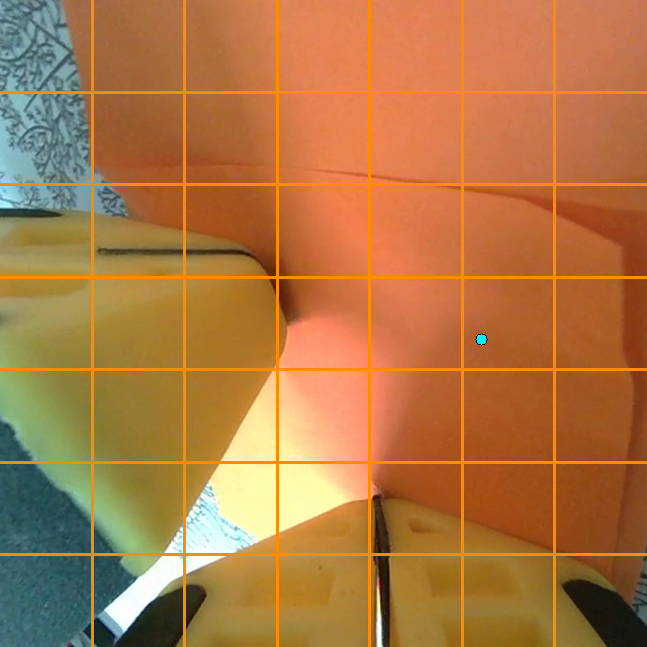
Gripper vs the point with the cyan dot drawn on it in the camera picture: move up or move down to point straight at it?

up

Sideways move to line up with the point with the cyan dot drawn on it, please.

1.1 centimetres to the right

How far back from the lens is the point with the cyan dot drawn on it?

6.4 centimetres

